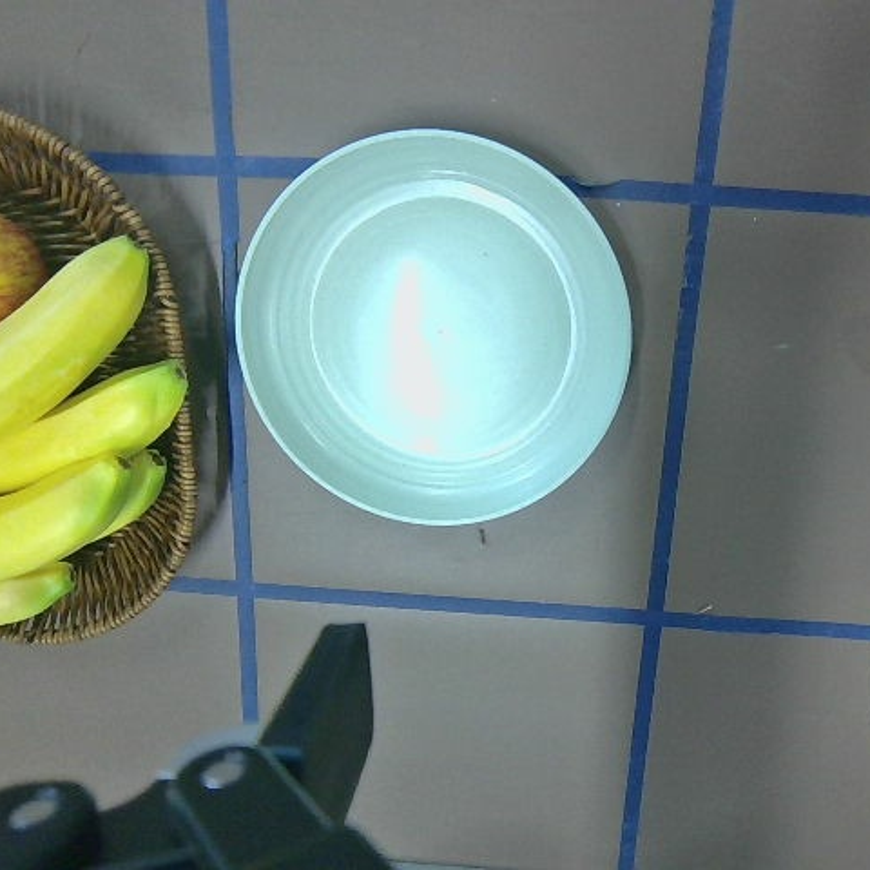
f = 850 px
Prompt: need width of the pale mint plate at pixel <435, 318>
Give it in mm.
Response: Approx. 196 millimeters

